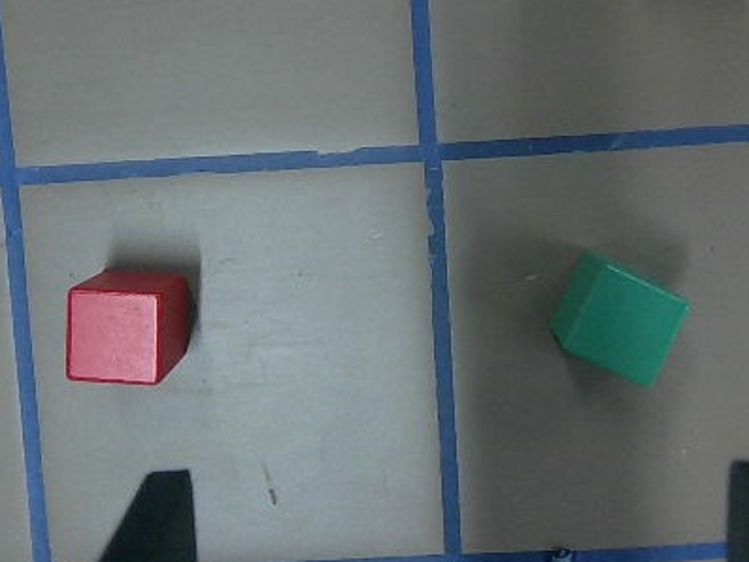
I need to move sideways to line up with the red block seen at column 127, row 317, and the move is 0.147 m left.
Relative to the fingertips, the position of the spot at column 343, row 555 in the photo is lower.
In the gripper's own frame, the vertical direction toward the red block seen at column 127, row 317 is down.
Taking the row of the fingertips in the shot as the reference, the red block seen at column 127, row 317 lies above it.
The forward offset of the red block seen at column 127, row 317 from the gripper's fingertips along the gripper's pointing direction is 0.281 m.
